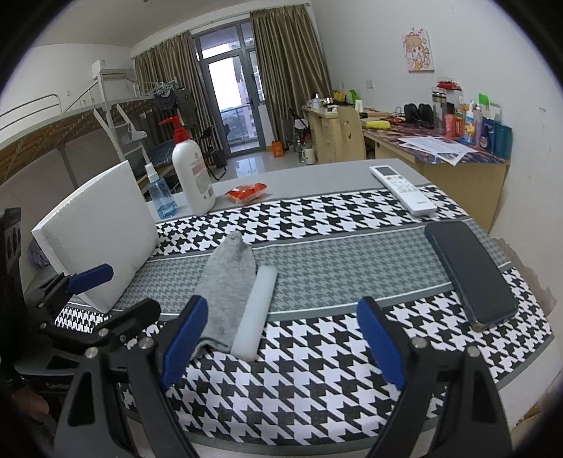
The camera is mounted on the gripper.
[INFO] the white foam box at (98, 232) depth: 21.6 centimeters
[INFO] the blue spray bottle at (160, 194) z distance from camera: 40.3 centimeters
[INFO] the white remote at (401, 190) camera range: 30.7 centimeters
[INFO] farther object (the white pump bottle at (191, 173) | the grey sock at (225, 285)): The white pump bottle
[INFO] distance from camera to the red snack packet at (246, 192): 38.5 centimeters
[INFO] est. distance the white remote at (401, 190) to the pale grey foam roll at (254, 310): 28.8 centimeters
